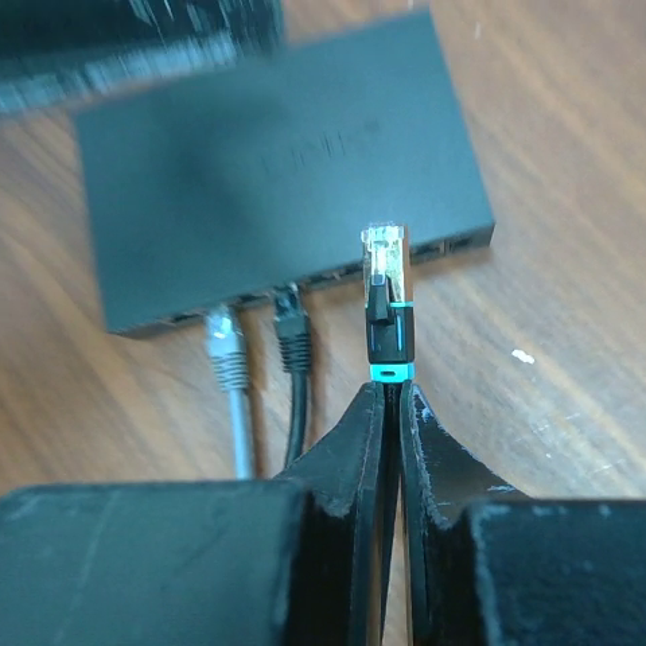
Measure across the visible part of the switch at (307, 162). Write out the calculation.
Real size ≈ 15.6 cm
Edge pixels: (89, 218), (463, 122)
Size in the image = √((463 - 89)² + (218 - 122)²) = 386 px
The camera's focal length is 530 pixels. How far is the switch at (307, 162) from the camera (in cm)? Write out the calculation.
Depth = focal length × real size / size in the image = 530 × 15.6 / 386 = 21.4 cm
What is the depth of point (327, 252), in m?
0.204
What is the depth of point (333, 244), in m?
0.204
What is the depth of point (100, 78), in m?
0.094
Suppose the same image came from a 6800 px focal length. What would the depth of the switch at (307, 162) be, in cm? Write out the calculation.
Depth = focal length × real size / size in the image = 6800 × 15.6 / 386 = 274.8 cm
